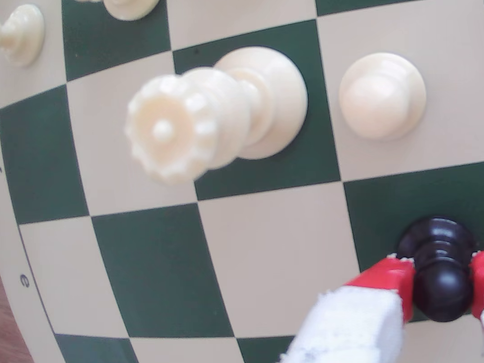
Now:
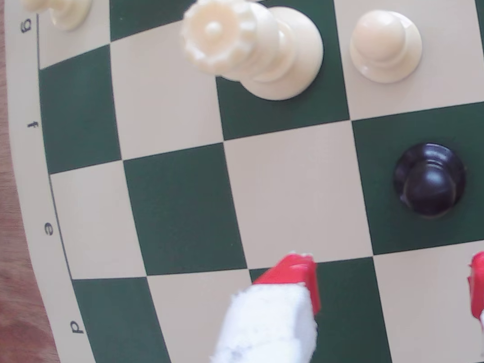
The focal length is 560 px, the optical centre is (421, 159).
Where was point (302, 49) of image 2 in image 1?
[281, 105]
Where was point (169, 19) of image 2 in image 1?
[127, 57]
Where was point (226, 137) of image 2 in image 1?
[200, 197]
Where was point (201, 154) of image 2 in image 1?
[173, 214]
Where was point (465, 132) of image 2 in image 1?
[475, 194]
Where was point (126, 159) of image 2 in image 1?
[94, 215]
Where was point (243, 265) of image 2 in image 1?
[230, 334]
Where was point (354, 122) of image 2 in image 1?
[346, 184]
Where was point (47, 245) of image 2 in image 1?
[26, 296]
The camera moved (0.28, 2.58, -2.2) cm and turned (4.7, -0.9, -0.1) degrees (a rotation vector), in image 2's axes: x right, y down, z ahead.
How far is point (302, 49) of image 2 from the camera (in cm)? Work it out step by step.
Same point in image 1: (281, 105)
Lens distortion: too large to triangulate
Depth by eye ~ 13.7 cm
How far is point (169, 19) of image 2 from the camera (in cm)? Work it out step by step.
Same point in image 1: (127, 57)
Lens distortion: too large to triangulate
Depth by eye ~ 14.5 cm
